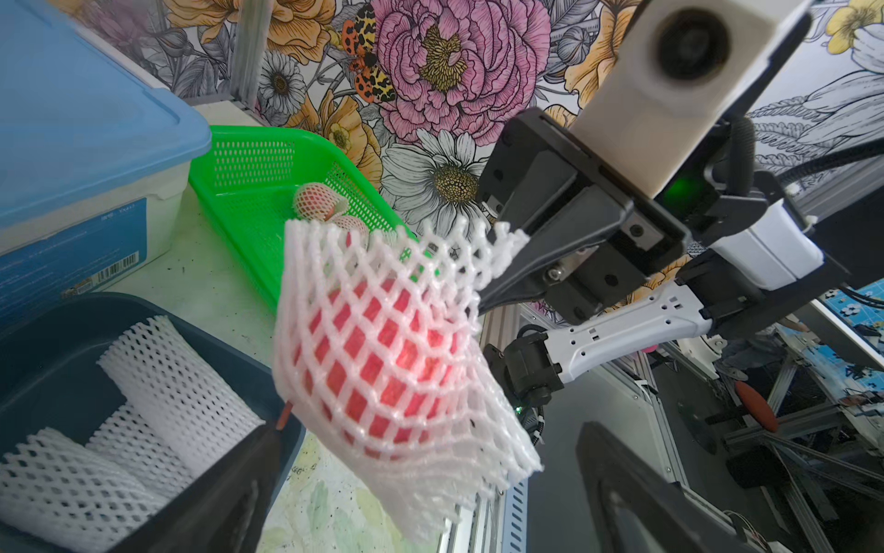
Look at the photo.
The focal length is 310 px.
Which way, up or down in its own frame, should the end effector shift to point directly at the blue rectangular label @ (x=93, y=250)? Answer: down
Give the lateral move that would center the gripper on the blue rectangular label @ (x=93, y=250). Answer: 32 cm left
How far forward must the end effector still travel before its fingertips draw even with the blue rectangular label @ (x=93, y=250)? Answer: about 21 cm
